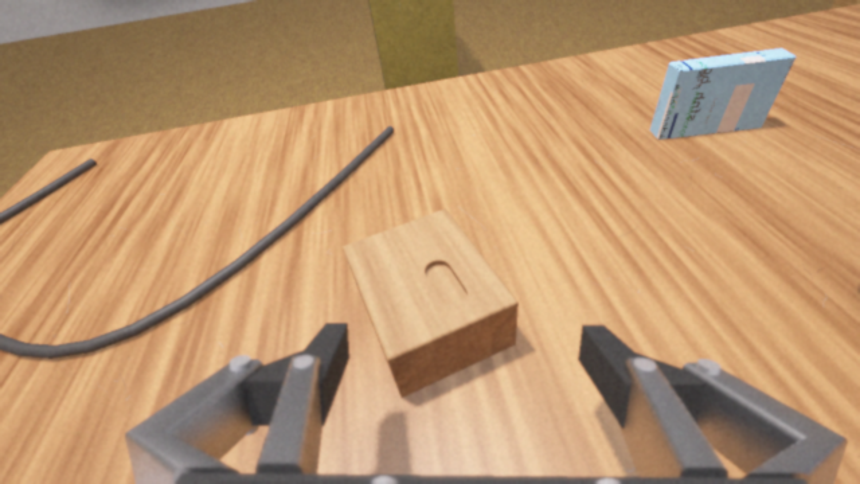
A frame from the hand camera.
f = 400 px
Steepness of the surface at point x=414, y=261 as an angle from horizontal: 0°
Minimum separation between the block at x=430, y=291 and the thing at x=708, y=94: 16.0 cm
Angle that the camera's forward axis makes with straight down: 47°
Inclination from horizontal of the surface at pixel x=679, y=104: 90°
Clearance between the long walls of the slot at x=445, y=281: 1.1 cm
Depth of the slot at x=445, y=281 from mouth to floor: 0.3 cm
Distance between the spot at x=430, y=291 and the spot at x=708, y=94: 21.3 cm
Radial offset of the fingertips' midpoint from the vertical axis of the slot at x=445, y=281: 3.4 cm
